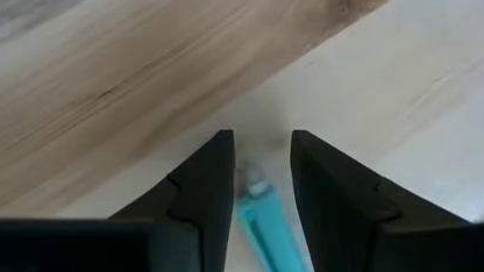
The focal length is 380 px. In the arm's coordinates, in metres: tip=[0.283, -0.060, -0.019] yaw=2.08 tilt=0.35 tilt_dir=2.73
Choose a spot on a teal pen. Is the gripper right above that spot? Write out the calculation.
Teal pen: at (267, 229)
Spot straight below the gripper: (264, 149)
Error right in the picture ≈ 0.000 m
Error up in the picture ≈ -0.023 m
Picture right, in the arm's axes = (cos(yaw), sin(yaw)) = (cos(2.08), sin(2.08)) = (-0.487, 0.873)
Picture up, in the arm's axes = (-sin(yaw), cos(yaw)) = (-0.873, -0.487)
Move = error right × picture right + error up × picture up = 0.000 × (-0.487, 0.873) + (-0.023) × (-0.873, -0.487) = (0.020, 0.011) m
Goal = tip + move = (0.283, -0.060) + (0.020, 0.011) = (0.303, -0.049) m
Distance to move = √(0.020² + 0.011²) = 0.023 m
Lined up (within 0.02 m)? 0.023 ≥ 0.02, so no
